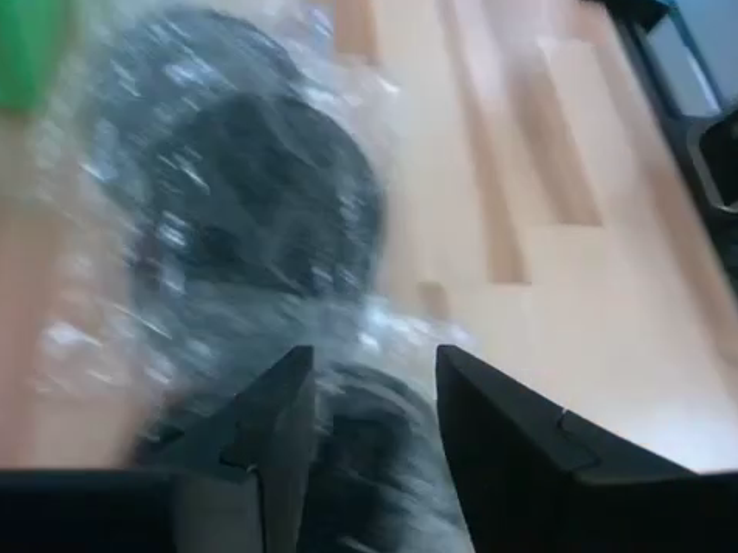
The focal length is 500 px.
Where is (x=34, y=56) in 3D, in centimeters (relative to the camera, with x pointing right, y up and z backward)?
(-9.9, 6.6, -14.2)

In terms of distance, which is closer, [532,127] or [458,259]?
[458,259]

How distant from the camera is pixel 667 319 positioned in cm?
20.4

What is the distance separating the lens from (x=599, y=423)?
174 mm

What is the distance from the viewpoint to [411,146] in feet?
0.666

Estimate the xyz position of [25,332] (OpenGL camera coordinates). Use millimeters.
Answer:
(-95, -15, -132)

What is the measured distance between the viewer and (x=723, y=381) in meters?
0.198

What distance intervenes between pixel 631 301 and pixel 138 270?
180 mm

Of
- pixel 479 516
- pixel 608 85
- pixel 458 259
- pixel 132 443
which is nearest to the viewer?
pixel 479 516

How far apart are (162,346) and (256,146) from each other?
0.072m

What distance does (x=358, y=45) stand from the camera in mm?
220

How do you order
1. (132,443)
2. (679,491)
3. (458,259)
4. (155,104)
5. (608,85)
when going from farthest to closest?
1. (608,85)
2. (458,259)
3. (155,104)
4. (132,443)
5. (679,491)

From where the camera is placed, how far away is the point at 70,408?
128mm

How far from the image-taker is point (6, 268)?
137mm

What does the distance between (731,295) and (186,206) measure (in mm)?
221

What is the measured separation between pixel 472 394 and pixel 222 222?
0.096 m

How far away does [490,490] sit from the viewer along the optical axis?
79 millimetres

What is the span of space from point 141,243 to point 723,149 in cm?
23.4

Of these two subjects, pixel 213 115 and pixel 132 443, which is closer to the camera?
pixel 132 443

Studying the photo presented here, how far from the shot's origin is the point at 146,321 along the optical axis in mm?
137

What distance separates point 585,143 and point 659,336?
0.092 metres

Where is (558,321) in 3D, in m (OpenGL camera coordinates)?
(0.069, -0.016, -0.187)

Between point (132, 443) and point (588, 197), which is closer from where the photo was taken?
point (132, 443)
